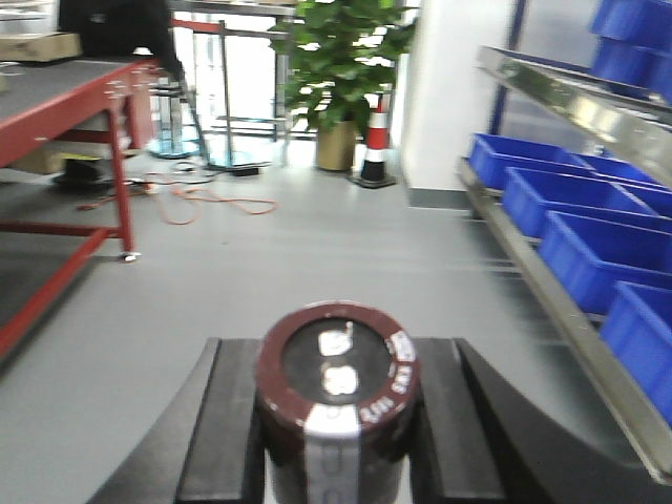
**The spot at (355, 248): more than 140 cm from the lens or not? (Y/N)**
Y

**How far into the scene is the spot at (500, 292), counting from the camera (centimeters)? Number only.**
212

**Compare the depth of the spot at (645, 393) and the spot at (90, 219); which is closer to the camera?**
spot at (645, 393)

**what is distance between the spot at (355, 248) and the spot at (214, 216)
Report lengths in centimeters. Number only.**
74

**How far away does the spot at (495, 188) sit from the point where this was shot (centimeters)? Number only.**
220

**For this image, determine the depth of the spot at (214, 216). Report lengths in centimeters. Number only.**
258

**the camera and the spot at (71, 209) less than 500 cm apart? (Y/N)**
Y

